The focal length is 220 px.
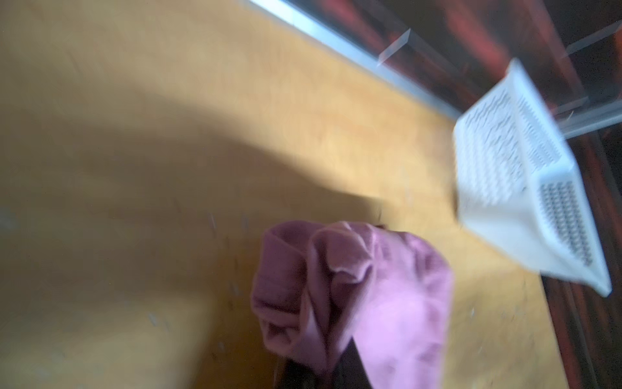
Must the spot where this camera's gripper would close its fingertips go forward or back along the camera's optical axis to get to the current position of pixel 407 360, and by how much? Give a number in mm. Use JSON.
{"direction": "forward", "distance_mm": 39}

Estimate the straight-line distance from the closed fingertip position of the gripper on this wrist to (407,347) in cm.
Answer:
7.8

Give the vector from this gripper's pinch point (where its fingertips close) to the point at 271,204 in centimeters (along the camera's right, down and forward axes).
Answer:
(-3.6, -4.4, 8.1)

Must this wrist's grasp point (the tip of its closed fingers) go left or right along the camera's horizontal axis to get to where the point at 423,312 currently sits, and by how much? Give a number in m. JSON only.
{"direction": "right", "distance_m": 0.071}

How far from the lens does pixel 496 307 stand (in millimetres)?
373

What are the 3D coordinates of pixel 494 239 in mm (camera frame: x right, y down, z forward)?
(258, 60, 314)

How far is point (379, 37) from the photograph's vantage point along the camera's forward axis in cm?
29.7

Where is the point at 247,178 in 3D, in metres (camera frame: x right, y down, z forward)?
(-0.053, -0.012, 0.170)

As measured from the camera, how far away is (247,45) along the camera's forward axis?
0.20 m

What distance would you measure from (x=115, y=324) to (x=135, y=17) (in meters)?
0.18

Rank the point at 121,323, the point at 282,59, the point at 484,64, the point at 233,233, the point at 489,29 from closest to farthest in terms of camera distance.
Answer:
the point at 121,323 < the point at 233,233 < the point at 282,59 < the point at 489,29 < the point at 484,64

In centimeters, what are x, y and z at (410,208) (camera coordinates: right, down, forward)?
(12.5, 1.7, 28.7)

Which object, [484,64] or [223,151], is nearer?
[223,151]

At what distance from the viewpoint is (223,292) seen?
0.14 metres

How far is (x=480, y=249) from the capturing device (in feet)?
1.25

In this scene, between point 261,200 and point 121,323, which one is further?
point 261,200

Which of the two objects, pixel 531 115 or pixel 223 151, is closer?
pixel 223 151

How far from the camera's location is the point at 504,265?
433 mm

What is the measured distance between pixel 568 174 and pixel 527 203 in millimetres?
367

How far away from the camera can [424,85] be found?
0.38m

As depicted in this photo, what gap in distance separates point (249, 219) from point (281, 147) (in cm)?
6.7

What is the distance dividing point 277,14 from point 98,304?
26.8 centimetres

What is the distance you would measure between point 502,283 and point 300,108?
1.559ft

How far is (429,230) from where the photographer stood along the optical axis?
301 mm

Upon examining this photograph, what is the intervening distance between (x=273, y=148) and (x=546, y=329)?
28.26 inches

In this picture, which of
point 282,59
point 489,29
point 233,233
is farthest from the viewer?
point 489,29

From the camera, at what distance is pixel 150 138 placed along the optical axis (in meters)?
0.14
